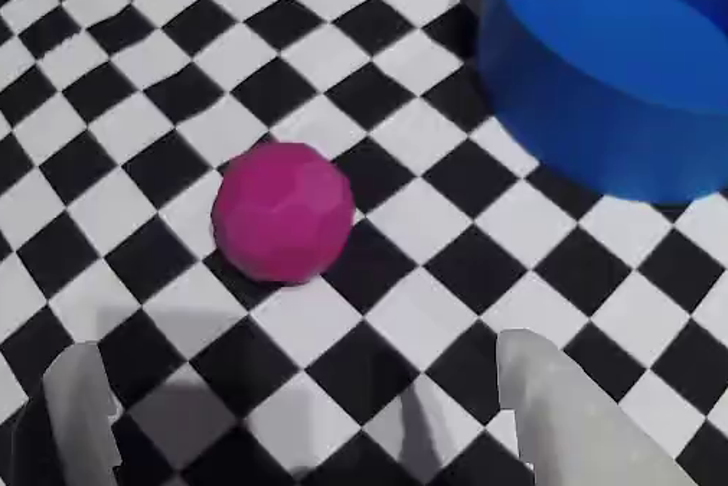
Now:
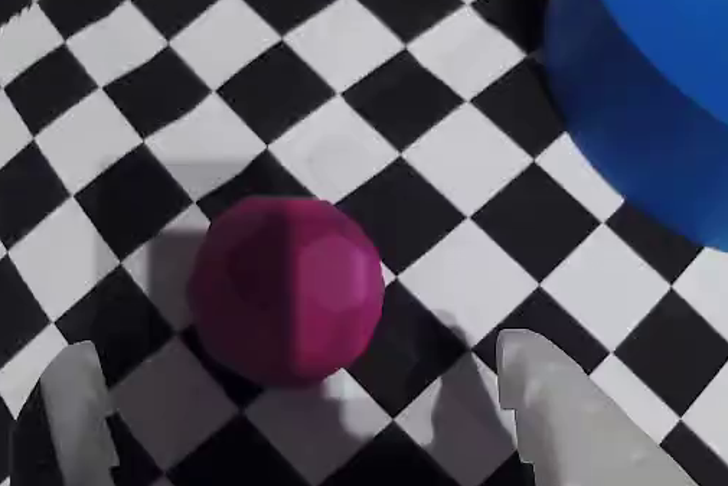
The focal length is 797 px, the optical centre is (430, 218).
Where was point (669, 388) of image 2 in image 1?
[578, 296]
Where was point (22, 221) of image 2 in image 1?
[78, 185]
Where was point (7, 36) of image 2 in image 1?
[61, 54]
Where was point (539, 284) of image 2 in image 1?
[473, 221]
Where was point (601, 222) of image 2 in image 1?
[521, 178]
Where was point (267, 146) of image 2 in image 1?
[268, 129]
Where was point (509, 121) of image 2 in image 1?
[450, 110]
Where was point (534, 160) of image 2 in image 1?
[468, 136]
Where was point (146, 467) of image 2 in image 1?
[173, 357]
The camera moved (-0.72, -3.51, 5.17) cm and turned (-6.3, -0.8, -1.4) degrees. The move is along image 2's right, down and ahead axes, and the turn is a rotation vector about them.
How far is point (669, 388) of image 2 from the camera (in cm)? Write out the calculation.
In image 1: (578, 296)
Lens distortion: too large to triangulate
Depth ≈ 14.8 cm
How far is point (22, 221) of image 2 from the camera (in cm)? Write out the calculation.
In image 1: (78, 185)
Lens distortion: too large to triangulate
Depth ≈ 15.2 cm
